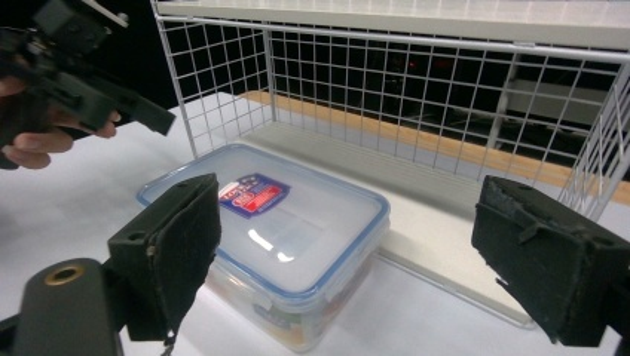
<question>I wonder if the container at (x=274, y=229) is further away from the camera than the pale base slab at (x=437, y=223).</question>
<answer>Nope.</answer>
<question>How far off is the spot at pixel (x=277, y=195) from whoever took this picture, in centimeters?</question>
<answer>The spot at pixel (x=277, y=195) sits about 26.3 centimeters away.</answer>
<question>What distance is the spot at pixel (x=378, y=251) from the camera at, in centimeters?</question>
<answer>I'd estimate 29.7 centimeters.</answer>
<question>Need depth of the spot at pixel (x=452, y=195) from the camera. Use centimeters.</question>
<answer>It's roughly 34.9 centimeters from the lens.</answer>
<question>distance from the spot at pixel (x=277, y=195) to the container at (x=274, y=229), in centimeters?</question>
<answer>Around 4.0 centimeters, point to point.</answer>
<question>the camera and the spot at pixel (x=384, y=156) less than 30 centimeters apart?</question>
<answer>Nope.</answer>
